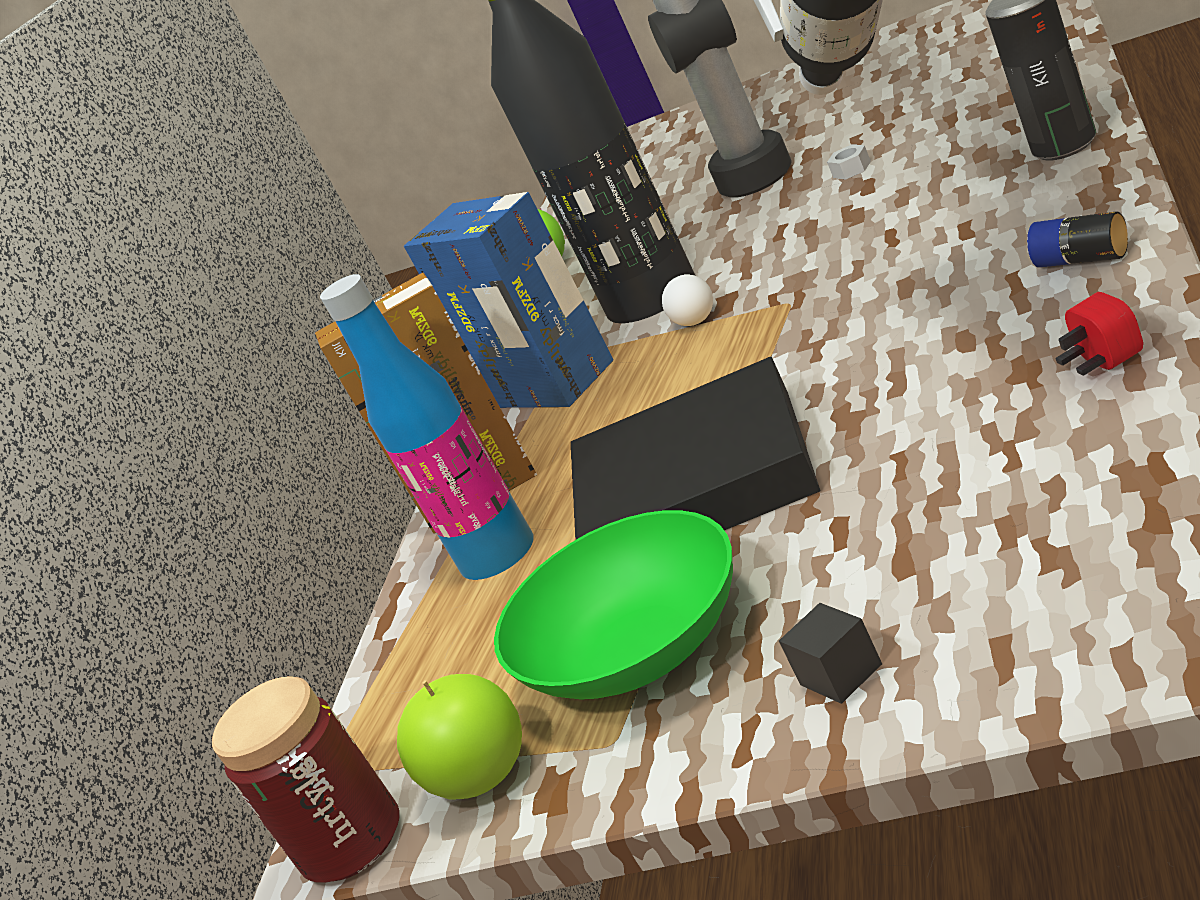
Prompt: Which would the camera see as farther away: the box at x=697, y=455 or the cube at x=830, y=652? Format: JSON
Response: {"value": "box"}

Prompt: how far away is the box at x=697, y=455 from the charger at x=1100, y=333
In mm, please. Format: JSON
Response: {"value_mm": 270}

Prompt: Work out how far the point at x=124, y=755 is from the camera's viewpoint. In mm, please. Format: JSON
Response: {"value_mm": 1282}

